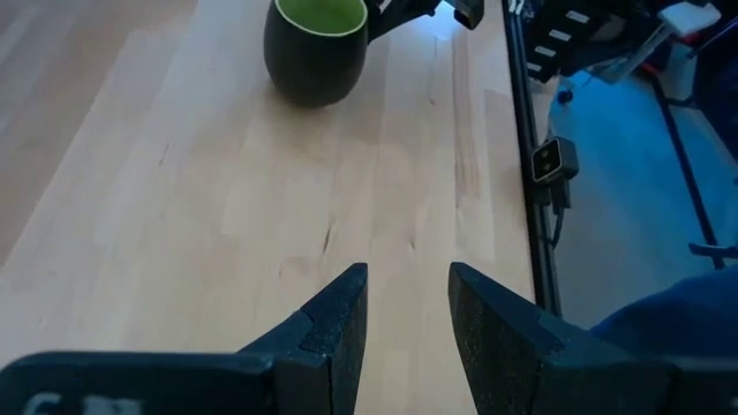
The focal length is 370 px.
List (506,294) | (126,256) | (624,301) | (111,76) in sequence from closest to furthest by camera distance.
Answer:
(506,294)
(126,256)
(111,76)
(624,301)

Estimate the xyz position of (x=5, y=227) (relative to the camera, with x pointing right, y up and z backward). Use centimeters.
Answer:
(-28.5, -1.2, -28.7)

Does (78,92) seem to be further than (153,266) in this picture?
Yes

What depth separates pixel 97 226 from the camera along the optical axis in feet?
1.00

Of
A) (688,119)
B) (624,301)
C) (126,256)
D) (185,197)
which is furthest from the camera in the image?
(688,119)

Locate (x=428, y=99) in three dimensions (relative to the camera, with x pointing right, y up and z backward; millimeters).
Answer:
(72, 144, -478)

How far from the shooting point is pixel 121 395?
0.04m

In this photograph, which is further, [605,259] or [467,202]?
[605,259]

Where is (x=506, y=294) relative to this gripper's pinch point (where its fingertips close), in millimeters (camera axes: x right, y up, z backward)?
(20, 1, 27)

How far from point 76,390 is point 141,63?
1.427 feet

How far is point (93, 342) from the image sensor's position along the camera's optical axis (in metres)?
0.27

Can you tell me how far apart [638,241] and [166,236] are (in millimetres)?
1921

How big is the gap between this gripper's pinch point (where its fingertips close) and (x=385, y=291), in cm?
25.3

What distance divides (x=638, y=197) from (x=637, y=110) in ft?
2.08

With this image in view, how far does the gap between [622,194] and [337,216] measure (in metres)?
1.85

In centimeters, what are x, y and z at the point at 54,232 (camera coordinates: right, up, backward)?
(-25.4, -1.6, -29.6)

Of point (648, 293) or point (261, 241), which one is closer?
point (261, 241)

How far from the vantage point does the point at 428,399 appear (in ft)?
1.07

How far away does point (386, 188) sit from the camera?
0.40 meters

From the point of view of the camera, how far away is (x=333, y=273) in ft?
1.14

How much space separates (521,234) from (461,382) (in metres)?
0.18

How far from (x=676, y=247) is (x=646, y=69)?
4.012ft

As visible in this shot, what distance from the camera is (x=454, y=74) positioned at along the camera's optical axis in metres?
0.51

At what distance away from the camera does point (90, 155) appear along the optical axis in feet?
1.07

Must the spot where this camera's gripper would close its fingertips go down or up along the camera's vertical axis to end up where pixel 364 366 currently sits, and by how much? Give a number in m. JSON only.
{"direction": "down", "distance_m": 0.115}

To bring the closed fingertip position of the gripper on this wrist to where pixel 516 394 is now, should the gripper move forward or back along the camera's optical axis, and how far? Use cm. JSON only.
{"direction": "back", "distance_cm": 4.4}

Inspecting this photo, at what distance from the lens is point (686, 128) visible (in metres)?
2.17
